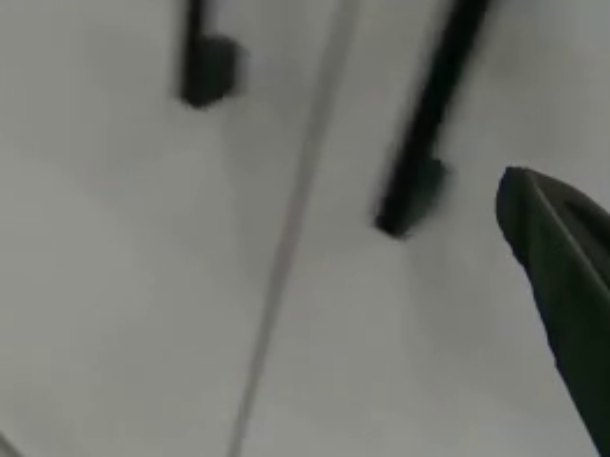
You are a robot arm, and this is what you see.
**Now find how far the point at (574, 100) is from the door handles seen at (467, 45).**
3.4 centimetres

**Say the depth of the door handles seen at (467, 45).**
18.8 centimetres

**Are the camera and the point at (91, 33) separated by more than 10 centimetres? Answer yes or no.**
yes

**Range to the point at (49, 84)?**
33.1 centimetres

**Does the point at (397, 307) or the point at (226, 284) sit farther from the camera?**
the point at (226, 284)

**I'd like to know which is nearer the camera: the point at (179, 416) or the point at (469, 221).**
the point at (469, 221)

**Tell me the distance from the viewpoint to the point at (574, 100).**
20.3 centimetres

